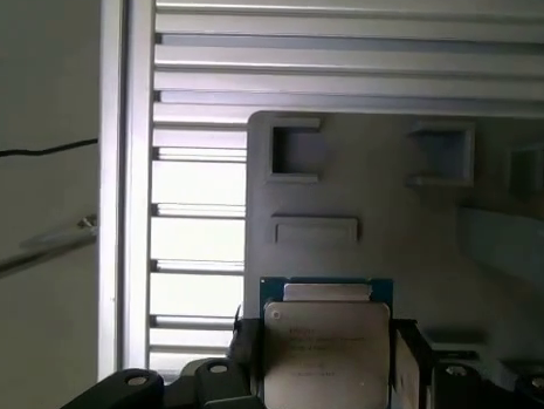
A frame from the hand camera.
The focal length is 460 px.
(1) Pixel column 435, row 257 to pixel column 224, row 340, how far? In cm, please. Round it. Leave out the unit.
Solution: 16
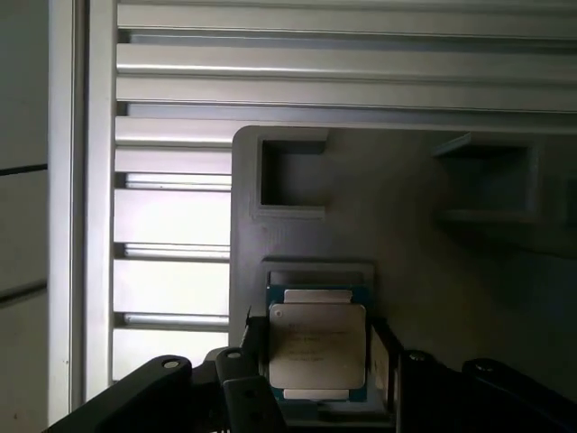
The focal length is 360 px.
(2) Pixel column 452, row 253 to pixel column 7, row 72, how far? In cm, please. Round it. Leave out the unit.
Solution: 131
